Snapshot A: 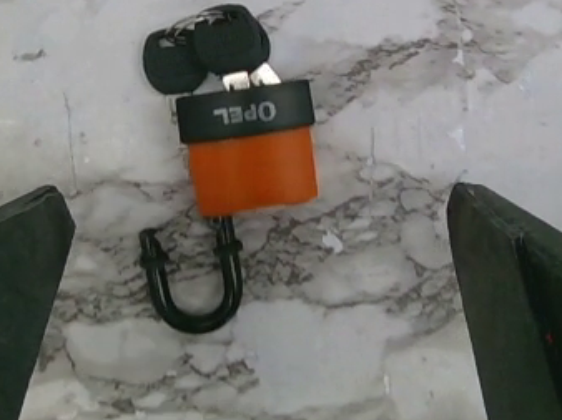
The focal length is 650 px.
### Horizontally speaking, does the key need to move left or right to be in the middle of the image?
right

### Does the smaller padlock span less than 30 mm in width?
no

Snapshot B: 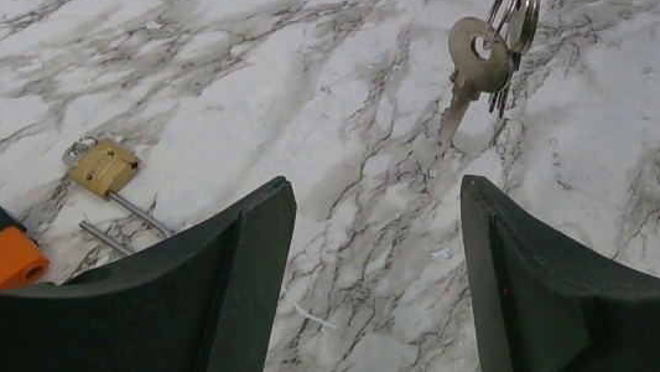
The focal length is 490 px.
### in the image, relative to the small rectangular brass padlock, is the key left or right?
right

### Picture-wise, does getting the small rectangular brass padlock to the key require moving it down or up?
up

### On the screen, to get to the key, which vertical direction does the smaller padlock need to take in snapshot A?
up

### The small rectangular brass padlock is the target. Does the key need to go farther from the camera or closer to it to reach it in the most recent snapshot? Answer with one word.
farther

